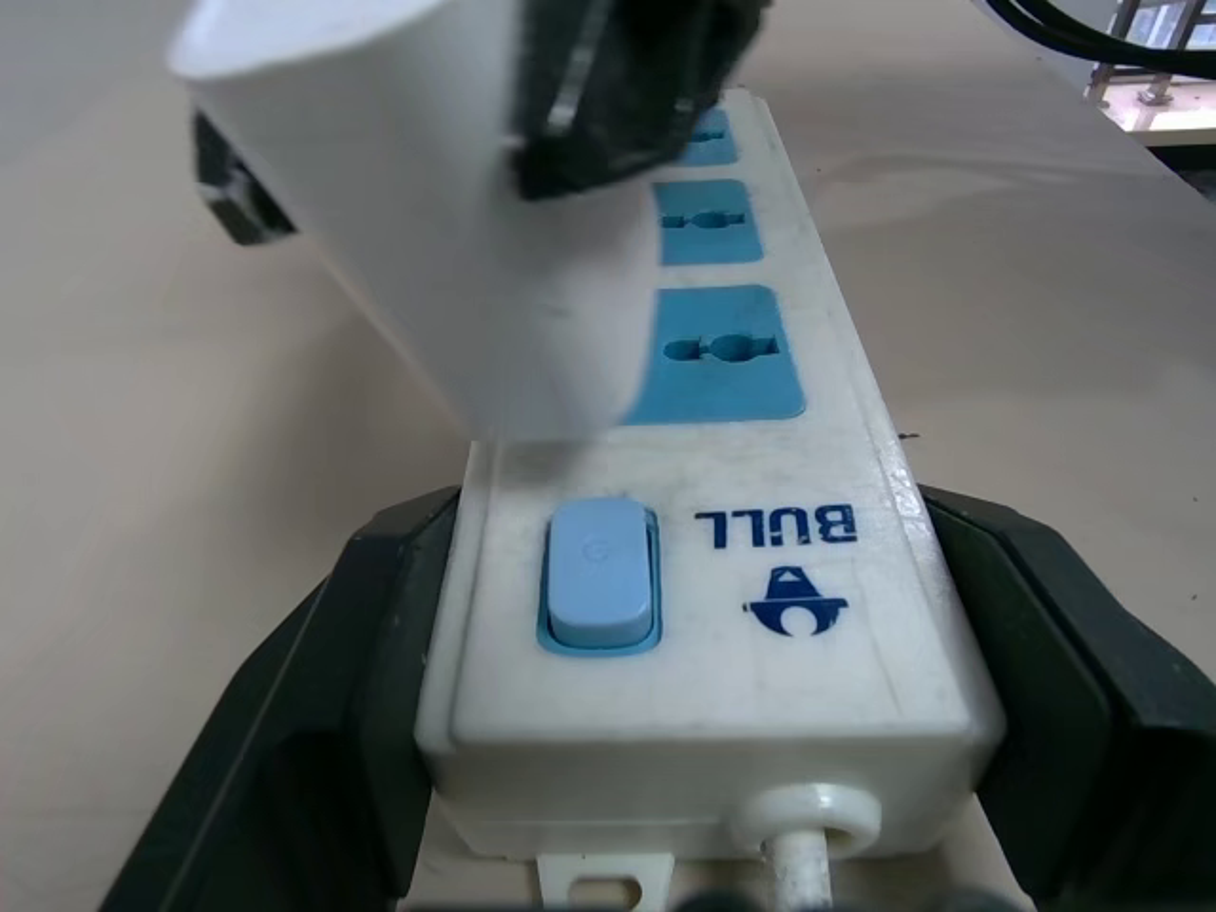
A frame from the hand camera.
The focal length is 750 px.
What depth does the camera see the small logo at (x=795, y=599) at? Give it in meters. 0.077 m or so.
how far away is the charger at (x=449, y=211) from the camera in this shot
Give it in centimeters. Depth: 5.7 cm.
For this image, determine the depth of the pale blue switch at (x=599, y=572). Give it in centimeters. It's about 7.7 cm away.
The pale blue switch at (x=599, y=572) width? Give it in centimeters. 1.2 cm, roughly.
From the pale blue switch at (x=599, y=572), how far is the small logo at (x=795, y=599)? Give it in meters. approx 0.020 m
